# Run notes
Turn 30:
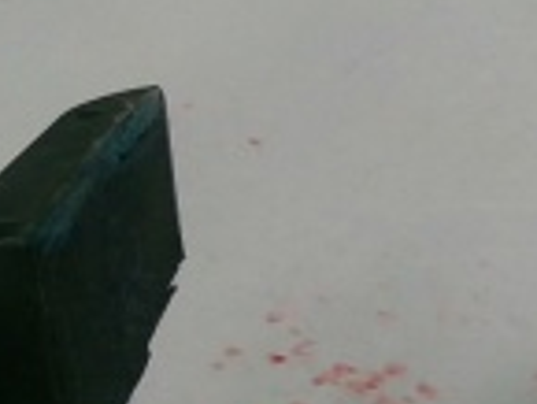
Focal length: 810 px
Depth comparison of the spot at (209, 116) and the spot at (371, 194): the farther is the spot at (209, 116).
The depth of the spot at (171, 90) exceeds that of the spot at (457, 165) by 5.8 centimetres.
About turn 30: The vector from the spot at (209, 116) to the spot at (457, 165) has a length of 8.2 centimetres.
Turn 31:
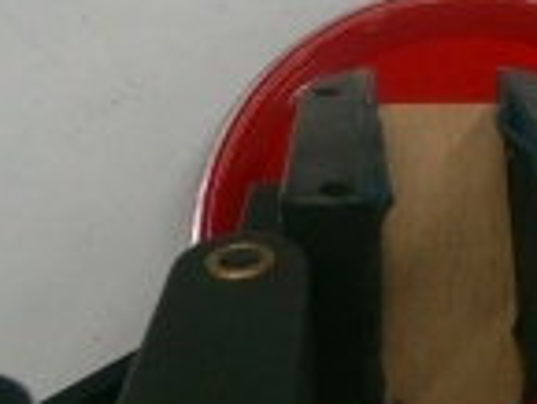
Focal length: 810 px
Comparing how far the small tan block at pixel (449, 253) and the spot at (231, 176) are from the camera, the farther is the spot at (231, 176).
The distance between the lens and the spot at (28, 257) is 13.6 centimetres.
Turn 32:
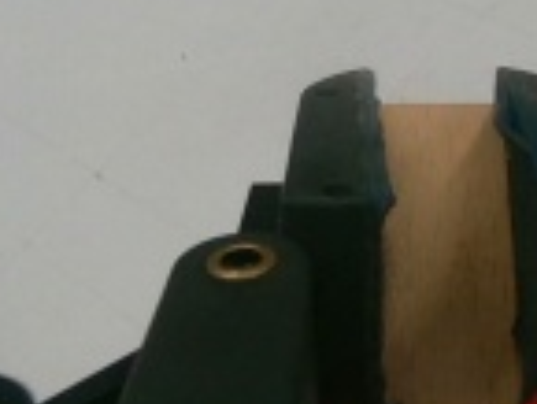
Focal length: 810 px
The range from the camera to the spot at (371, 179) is 8.3 centimetres.
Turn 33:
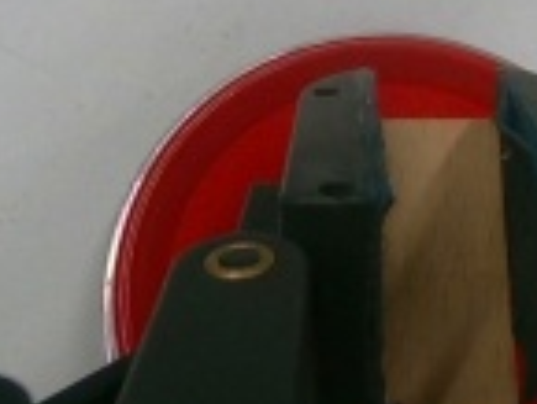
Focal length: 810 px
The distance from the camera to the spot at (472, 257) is 9.3 centimetres.
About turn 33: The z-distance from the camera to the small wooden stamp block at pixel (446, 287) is 9.3 centimetres.
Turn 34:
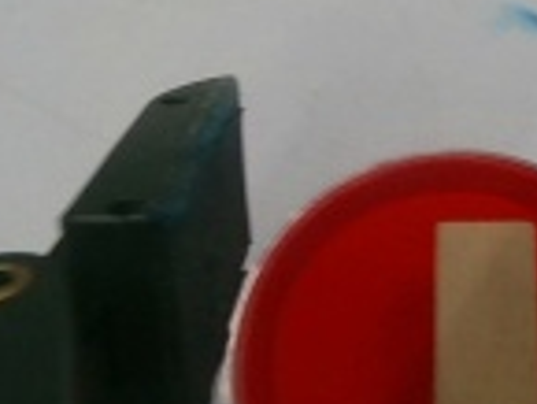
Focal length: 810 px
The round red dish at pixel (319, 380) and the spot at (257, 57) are 8.5 centimetres apart.
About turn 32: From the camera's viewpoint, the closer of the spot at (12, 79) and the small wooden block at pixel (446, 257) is the small wooden block at pixel (446, 257).
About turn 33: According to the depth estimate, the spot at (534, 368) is 8.6 centimetres from the camera.
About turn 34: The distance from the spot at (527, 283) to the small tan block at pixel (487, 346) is 1.2 centimetres.
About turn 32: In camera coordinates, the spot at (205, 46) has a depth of 29.2 centimetres.
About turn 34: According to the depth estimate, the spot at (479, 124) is 17.0 centimetres from the camera.
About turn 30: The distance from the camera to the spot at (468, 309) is 17.9 centimetres.
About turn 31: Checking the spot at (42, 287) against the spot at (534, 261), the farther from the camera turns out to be the spot at (42, 287).
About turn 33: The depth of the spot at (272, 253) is 7.7 centimetres.
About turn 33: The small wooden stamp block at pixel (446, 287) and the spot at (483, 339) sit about 0.7 centimetres from each other.
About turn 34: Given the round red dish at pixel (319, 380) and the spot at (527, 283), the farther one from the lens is the round red dish at pixel (319, 380).
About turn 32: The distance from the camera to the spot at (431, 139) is 9.7 centimetres.
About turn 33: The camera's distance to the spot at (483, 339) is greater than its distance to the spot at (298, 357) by 2.6 centimetres.
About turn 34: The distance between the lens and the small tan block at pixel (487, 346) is 11.1 centimetres.
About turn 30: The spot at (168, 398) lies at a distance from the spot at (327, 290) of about 4.4 centimetres.
